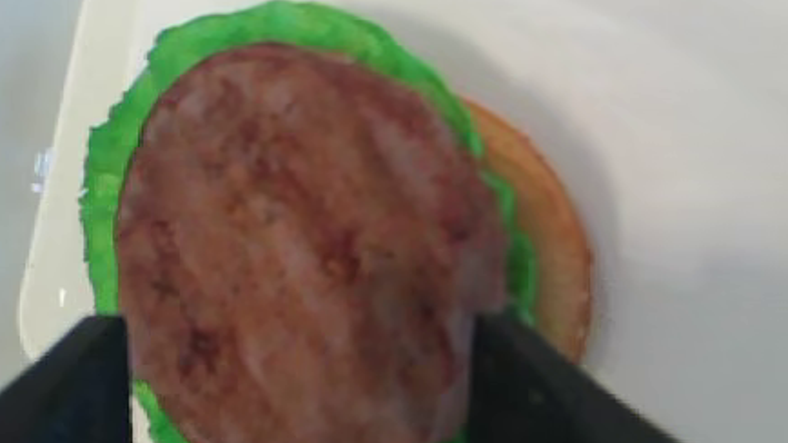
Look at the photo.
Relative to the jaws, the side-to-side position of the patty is 0.2 centimeters right.
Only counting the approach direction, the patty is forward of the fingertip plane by 4.0 centimeters.
